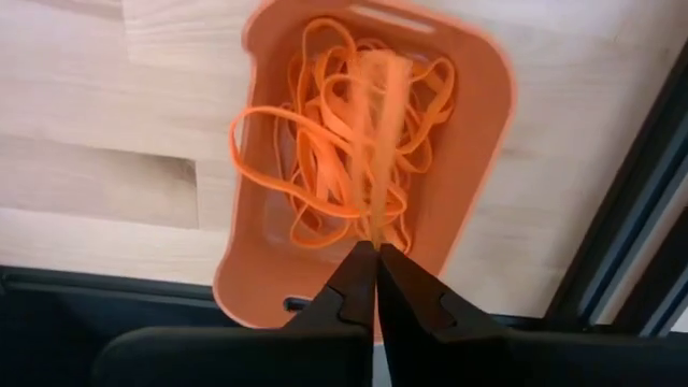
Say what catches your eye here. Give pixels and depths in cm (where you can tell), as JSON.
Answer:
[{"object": "orange basket", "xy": [485, 161], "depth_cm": 13.8}, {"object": "orange band", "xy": [378, 128]}]

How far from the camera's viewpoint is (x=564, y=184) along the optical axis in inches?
8.10

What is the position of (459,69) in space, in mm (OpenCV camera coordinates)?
(51, -57, 157)

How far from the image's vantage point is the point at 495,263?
23.1cm

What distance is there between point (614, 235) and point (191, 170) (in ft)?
0.827

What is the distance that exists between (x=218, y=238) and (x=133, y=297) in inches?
3.25

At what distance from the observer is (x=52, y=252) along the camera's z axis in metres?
0.223

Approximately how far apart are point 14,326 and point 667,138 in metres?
0.431

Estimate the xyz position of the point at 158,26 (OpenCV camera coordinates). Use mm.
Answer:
(-91, -82, 167)

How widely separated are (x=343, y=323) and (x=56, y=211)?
233mm

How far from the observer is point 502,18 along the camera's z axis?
167 mm

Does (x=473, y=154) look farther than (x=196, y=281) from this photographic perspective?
No

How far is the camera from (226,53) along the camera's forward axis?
6.80 inches

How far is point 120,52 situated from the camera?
17.2 cm

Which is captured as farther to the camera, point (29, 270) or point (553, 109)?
point (29, 270)

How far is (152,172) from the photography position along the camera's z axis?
20.0 cm

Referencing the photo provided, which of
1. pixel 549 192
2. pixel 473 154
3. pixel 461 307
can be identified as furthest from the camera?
pixel 549 192

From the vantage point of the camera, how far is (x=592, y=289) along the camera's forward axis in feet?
0.730
